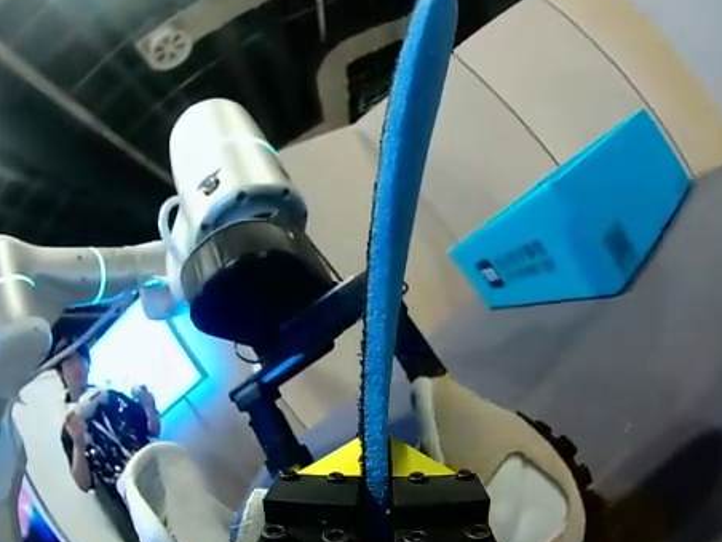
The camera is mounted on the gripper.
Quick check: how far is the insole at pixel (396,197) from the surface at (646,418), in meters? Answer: Best guess: 0.196 m.
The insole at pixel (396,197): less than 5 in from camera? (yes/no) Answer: Yes
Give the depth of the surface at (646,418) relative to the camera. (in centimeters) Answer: It's about 13.0 cm away.
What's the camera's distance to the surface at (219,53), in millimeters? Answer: About 3395 mm from the camera.
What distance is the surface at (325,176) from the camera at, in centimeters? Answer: Close to 180.5 cm.
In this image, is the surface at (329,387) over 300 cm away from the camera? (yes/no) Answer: No
